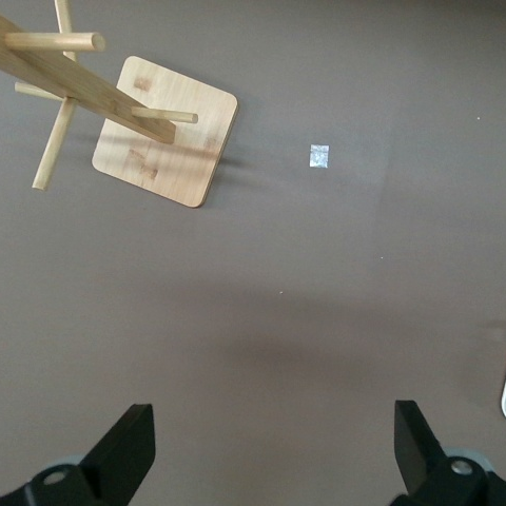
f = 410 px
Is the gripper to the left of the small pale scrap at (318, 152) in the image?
yes
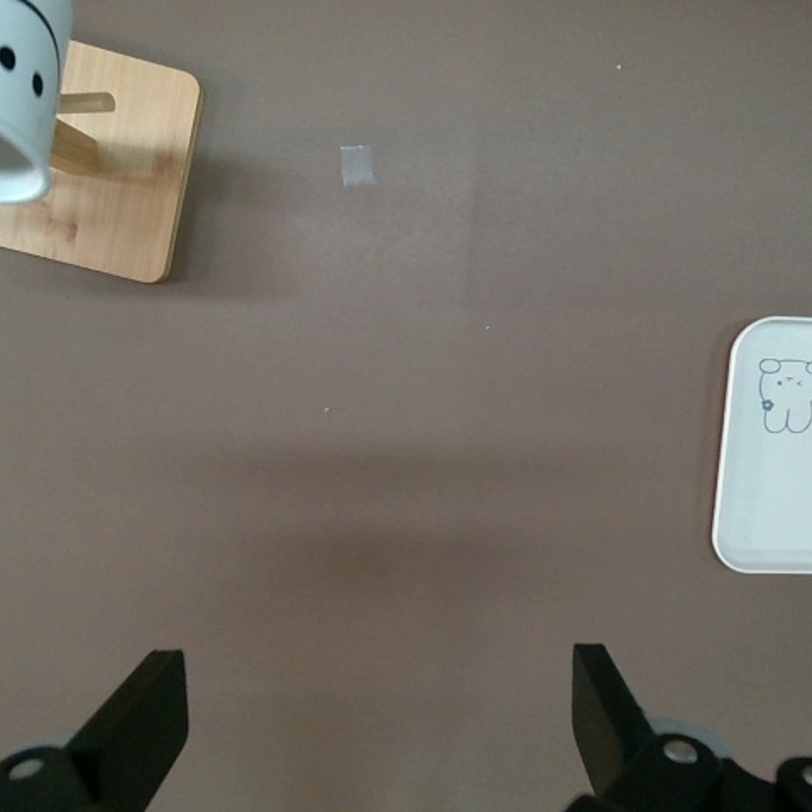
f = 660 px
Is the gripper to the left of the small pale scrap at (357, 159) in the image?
no
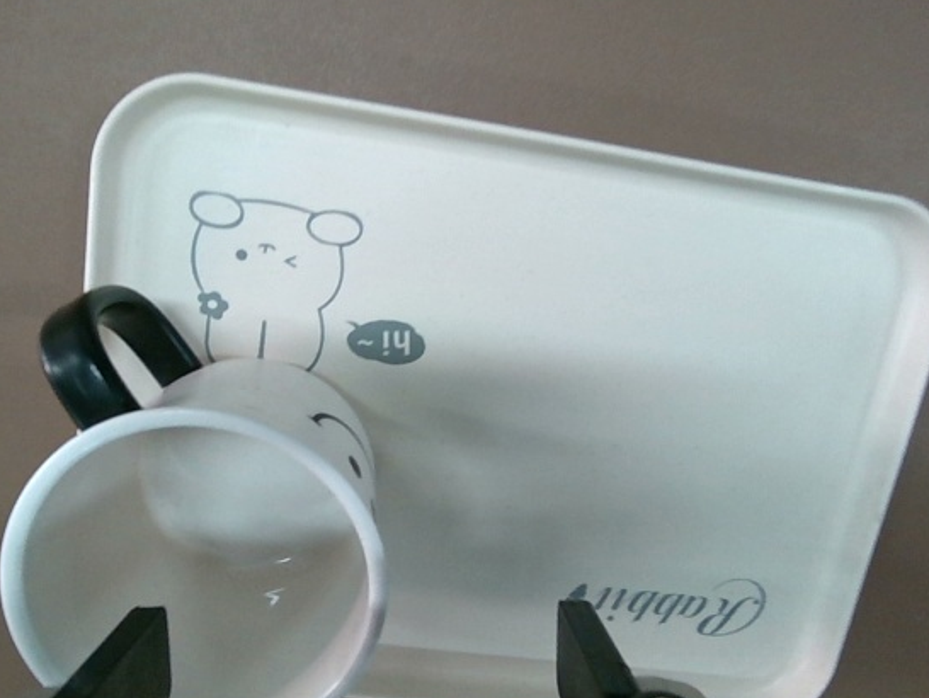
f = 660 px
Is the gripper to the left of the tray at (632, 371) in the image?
yes
